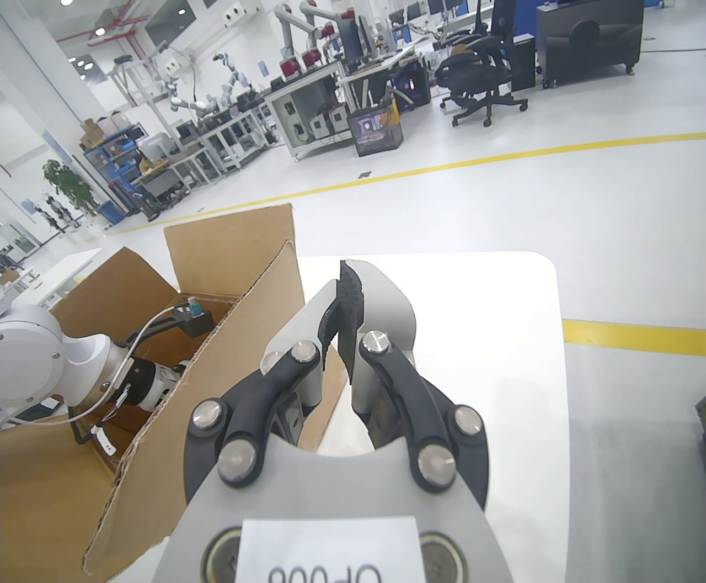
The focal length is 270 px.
distance from camera to point (190, 51)	494 centimeters.
lens-to-point (572, 308) distance	94 centimeters.
lens-to-point (603, 264) distance	100 centimeters.
